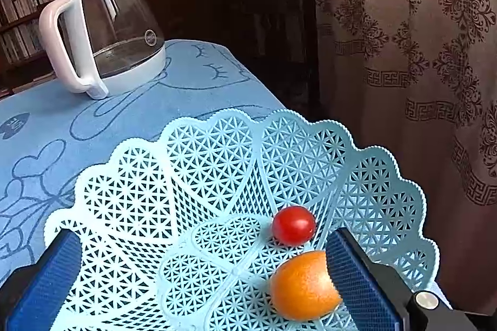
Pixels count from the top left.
The width across the red tomato works out to three centimetres.
Relative to the camera, the light blue lattice basket sits at a depth of seventeen centimetres.
